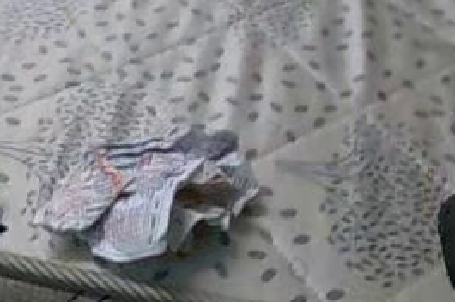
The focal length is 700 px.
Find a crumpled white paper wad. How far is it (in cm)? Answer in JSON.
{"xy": [150, 193], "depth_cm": 32.0}
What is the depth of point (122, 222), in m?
0.318
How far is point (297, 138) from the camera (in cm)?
38.4
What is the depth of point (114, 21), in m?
0.445
